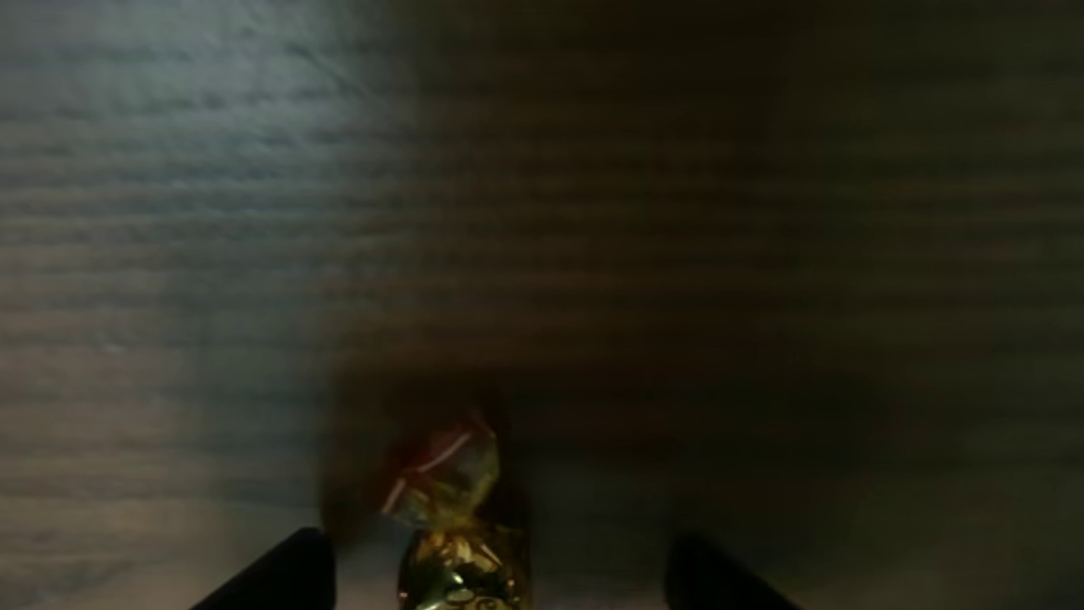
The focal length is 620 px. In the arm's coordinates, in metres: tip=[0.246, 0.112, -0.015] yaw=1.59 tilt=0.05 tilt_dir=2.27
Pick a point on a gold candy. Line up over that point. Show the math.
Gold candy: pixel (456, 561)
Spot straight below the gripper: (510, 533)
Error right in the image ≈ -0.008 m
Error up in the image ≈ 0.005 m, after correcting for the viewing angle (in raw pixels, the point is below the landing spot)
Image right, in the arm's axes = (cos(yaw), sin(yaw)) = (cos(1.59), sin(1.59)) = (-0.019, 1.000)
Image up, in the arm's axes = (-sin(yaw), cos(yaw)) = (-1.000, -0.019)
Move = error right × image right + error up × image up = -0.008 × (-0.019, 1.000) + 0.005 × (-1.000, -0.019) = (-0.005, -0.008) m
New position = tip + move = (0.246, 0.112) + (-0.005, -0.008) = (0.241, 0.104) m
Length of the move = √((-0.005)² + (-0.008)²) = 0.009 m
Already lined up (within 0.02 m)? 0.009 < 0.02, so yes
